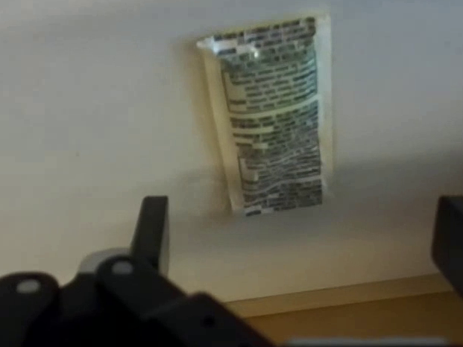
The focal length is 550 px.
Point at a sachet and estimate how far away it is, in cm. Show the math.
Position in the image: (279, 115)
Endpoints: (216, 129), (330, 105)
Apparent size = sqrt((330 - 216)^2 + (129 - 105)^2) = 116 px
Real size: about 3.6 cm
Distance = focal length * real size / apparent size = 550 * 3.6 / 116 = 17.1 cm
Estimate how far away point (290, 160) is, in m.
0.183
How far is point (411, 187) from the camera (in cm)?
20.0
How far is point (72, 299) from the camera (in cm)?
11.5
